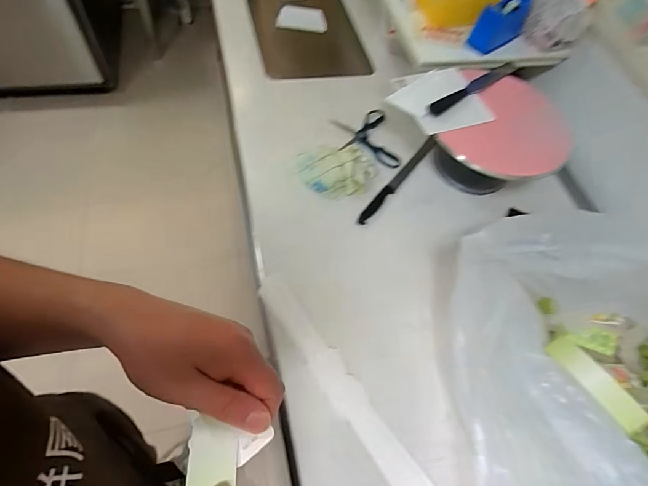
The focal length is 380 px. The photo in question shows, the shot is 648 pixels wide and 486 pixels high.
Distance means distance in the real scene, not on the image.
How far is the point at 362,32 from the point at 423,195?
65.6cm

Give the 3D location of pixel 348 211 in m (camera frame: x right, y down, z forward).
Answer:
(0.049, -0.064, 0.770)

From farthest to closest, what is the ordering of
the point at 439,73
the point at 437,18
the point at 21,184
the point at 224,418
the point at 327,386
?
the point at 21,184
the point at 437,18
the point at 439,73
the point at 327,386
the point at 224,418

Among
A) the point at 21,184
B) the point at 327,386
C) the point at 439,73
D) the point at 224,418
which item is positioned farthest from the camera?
the point at 21,184

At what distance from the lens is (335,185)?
2.544 feet

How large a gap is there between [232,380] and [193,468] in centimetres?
6.8

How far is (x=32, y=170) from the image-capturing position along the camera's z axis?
1.88 metres

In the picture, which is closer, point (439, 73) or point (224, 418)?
point (224, 418)

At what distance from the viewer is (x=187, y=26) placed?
2428 mm

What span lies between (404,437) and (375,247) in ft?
1.08

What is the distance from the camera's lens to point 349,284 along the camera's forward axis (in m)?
0.71

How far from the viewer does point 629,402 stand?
49.4 cm

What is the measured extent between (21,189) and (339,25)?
175.4 cm

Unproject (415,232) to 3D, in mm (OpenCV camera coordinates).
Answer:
(185, -21, 775)

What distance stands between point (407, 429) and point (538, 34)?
878 millimetres

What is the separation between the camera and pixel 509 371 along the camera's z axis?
1.905ft

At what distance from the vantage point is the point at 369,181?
80.5 centimetres

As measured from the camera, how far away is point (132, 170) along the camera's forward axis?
1.98 m

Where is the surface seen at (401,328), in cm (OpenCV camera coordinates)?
(13.8, 15.3, 67.7)

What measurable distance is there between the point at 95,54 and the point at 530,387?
2.58 meters

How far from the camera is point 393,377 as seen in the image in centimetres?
66.4

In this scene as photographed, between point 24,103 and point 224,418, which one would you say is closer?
point 224,418

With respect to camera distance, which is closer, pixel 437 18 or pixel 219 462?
pixel 219 462
